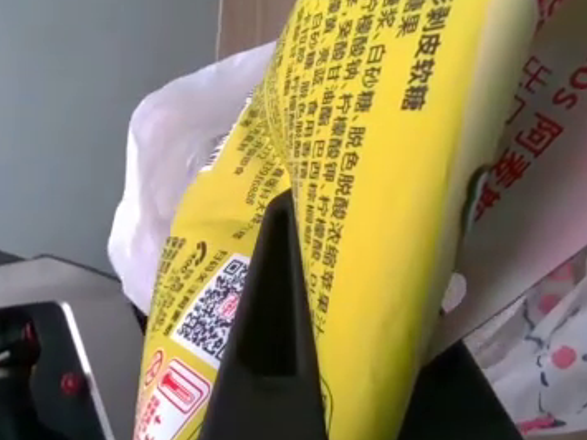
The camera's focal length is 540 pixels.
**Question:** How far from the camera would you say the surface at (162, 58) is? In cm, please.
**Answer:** 129.7cm

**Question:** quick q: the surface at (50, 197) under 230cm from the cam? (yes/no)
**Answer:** yes

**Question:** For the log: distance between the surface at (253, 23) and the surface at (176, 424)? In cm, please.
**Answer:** 37.5cm

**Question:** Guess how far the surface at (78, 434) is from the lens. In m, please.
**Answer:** 0.706m

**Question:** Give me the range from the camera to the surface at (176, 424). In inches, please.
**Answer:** 4.1in

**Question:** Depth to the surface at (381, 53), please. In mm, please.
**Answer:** 75mm

